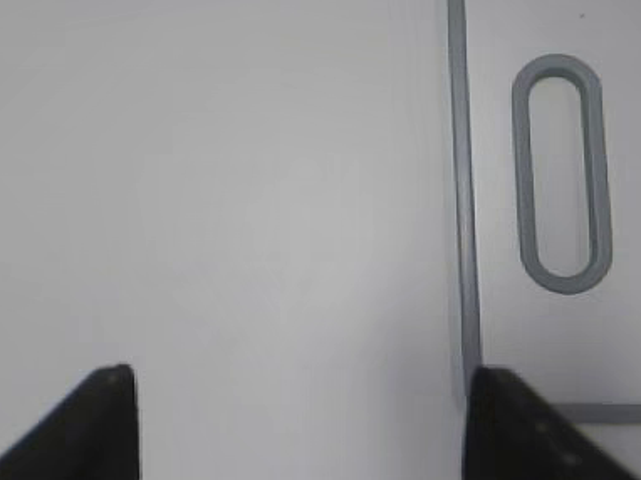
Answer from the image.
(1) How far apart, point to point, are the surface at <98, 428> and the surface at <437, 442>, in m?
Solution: The distance of the surface at <98, 428> from the surface at <437, 442> is about 0.311 m.
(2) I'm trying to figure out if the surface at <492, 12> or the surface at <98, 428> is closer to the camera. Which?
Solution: Weighing the surface at <492, 12> against the surface at <98, 428> for camera distance, the nearer is the surface at <98, 428>.
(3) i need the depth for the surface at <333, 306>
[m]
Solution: Seen from the camera, the surface at <333, 306> lies at a depth of 0.400 m.
